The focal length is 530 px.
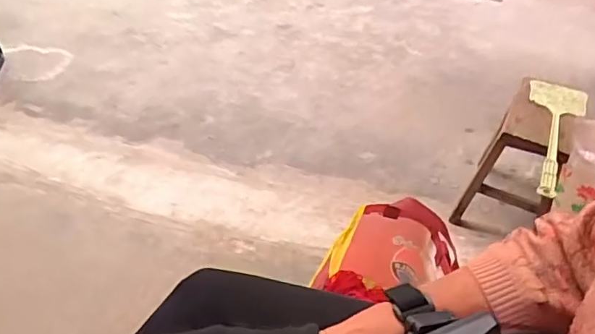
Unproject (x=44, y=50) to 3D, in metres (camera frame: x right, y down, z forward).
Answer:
(-0.892, -0.410, 1.904)

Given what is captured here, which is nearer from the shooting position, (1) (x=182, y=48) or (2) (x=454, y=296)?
(2) (x=454, y=296)

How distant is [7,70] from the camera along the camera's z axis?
1.758 m

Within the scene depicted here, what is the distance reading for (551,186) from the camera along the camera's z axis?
93.0 cm

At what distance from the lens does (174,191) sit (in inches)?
51.49

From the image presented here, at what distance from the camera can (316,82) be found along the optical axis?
67.48 inches

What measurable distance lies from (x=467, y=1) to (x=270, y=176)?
1.245 m

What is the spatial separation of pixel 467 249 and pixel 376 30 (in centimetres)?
114.4

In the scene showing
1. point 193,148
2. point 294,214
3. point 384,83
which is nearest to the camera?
point 294,214

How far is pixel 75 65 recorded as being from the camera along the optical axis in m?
1.791

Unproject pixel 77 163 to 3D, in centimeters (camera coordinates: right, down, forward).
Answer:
(-56.3, -0.8, 137.6)

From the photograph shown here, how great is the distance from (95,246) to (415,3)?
1.556 meters

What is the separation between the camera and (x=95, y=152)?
143.1cm

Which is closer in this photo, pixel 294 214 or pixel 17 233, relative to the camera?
pixel 17 233

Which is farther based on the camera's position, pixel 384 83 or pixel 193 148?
pixel 384 83

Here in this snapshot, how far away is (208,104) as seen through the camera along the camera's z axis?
163.5 cm

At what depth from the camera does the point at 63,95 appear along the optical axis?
162.8cm

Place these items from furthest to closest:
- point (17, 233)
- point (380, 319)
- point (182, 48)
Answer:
point (182, 48)
point (17, 233)
point (380, 319)

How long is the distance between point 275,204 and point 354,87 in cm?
54.3

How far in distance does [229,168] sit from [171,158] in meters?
0.160

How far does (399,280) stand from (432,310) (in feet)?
1.797

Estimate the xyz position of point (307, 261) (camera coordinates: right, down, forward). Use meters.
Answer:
(0.021, 0.203, 1.146)

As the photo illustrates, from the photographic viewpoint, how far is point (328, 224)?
4.202 ft
